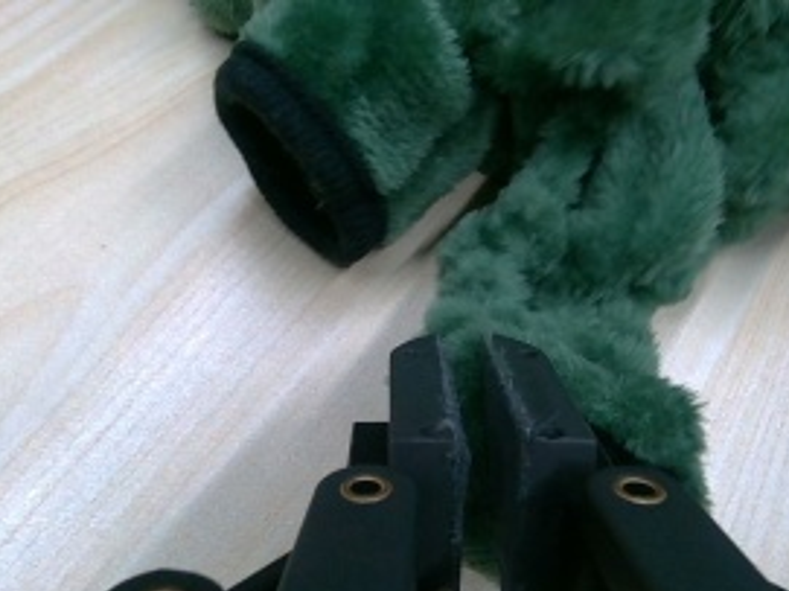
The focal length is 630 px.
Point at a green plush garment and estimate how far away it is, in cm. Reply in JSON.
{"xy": [659, 120], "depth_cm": 11.6}
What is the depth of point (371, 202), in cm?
12.8
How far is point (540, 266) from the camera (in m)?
0.118
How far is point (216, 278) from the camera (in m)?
0.146
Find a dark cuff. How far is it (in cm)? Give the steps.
Position in the image: (301, 158)
Edge pixels: (234, 57), (363, 251)
Span in pixels = √((363 − 234)² + (251 − 57)²) = 233 px
Physical span ≈ 4.5 cm
Distance = focal length × physical span / span in pixels = 630 × 4.5 / 233 = 12.2 cm
